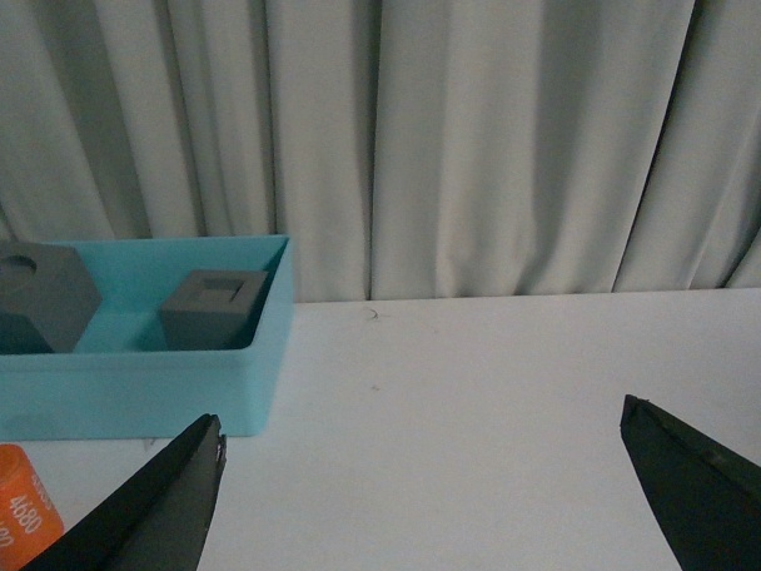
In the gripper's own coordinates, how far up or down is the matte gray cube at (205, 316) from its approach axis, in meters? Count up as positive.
-0.181

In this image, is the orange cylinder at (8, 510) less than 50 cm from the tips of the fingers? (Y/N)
Y.

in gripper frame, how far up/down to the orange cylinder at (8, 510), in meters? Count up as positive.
-0.206

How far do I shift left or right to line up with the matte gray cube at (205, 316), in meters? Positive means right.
-0.160

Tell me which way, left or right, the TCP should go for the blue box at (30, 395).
left

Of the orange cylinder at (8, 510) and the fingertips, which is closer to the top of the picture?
The fingertips.

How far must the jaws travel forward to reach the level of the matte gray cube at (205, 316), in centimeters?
33.8

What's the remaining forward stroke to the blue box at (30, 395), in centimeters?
24.9

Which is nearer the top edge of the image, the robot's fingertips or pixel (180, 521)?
The robot's fingertips.

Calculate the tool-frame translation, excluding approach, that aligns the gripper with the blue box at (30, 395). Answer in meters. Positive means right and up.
(-0.290, -0.206)

